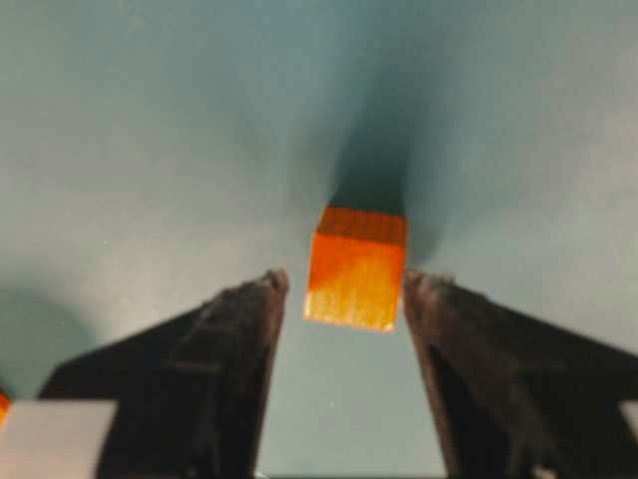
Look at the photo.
Tell me the distance from the viewpoint to the orange block at pixel (356,266). Answer: 0.145 metres
The spot at pixel (393,243) and the spot at pixel (159,172): which one is nearer to the camera? Answer: The spot at pixel (393,243)
What's the range from the camera to the spot at pixel (132,300)? Answer: 0.188 metres
I'm checking: the spot at pixel (182,204) further than 0.44 metres from the camera? Reply YES or NO. Answer: NO
Is distance camera to the spot at pixel (57,442) smaller than 0.16 metres? Reply YES or NO. Answer: YES
Camera-to-spot at pixel (367,152) range? Answer: 0.161 metres
